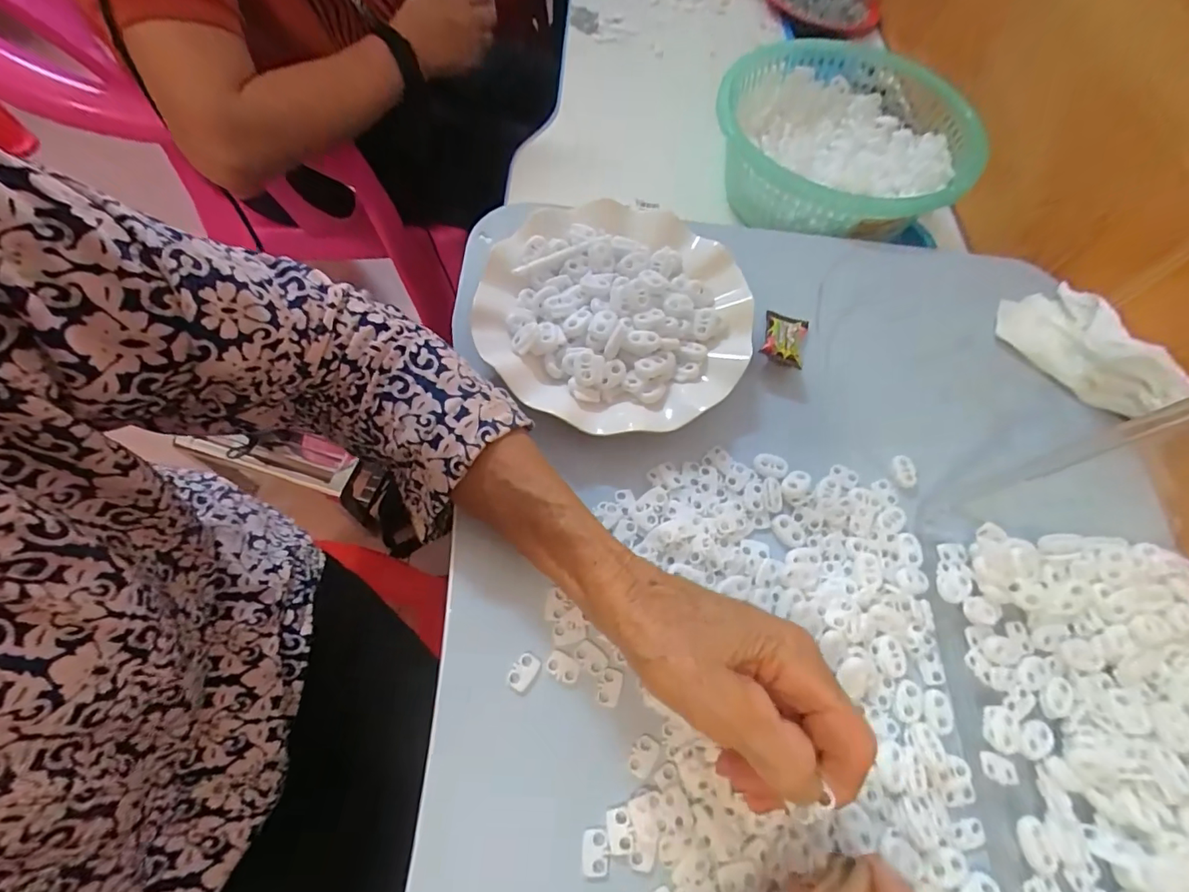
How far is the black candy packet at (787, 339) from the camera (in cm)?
36.7
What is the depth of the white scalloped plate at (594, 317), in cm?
34.9
